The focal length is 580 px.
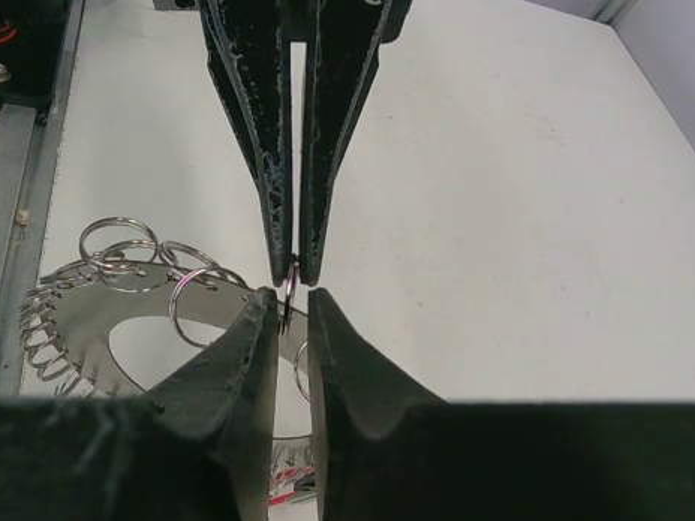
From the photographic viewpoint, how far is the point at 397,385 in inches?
3.47

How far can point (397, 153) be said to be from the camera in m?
0.51

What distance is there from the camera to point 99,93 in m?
0.41

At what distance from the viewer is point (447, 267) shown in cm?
45.6

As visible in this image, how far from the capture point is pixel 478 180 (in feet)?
1.74

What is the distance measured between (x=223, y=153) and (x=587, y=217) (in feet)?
1.14

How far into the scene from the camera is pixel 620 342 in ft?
1.59

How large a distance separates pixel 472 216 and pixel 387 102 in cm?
13.6

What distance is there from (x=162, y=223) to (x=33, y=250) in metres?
0.08

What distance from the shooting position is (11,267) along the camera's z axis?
1.059ft

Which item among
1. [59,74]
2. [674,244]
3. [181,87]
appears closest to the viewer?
[59,74]

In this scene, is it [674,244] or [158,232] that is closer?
[158,232]

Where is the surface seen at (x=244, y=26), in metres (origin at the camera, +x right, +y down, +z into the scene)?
(-0.022, -0.050, 0.121)

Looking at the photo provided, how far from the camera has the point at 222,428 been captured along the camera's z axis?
63 millimetres

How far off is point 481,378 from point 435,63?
35.0cm

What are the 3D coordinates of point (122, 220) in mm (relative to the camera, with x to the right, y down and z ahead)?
(-144, -25, 360)

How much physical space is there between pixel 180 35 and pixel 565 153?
1.303 feet

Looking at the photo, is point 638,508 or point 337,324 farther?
point 337,324

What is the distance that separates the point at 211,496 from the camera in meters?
0.05

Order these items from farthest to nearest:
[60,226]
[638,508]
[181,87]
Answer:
[181,87] > [60,226] > [638,508]

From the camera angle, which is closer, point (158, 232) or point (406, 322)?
point (158, 232)

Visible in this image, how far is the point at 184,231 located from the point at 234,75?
0.867 ft

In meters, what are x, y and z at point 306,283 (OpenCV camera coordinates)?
(-0.011, 0.006, 0.157)
